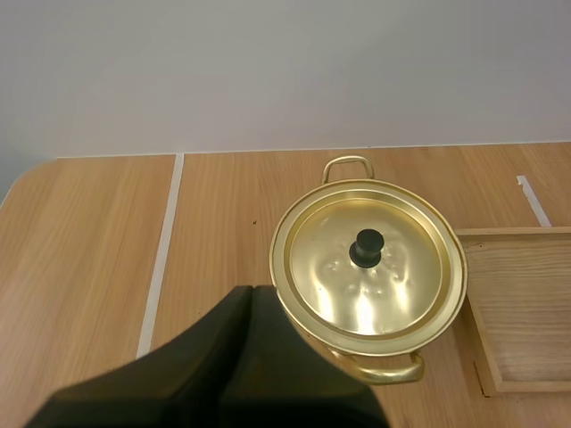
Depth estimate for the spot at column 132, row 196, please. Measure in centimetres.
That's 43.8 centimetres.
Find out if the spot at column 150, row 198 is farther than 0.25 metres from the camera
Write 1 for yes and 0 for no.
1
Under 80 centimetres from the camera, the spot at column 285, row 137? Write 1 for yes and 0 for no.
1
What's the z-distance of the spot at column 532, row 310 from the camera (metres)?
0.339 metres from the camera.
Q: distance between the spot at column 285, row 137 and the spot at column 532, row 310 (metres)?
They're about 0.338 metres apart.
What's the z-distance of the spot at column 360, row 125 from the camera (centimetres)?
Around 44.7 centimetres.
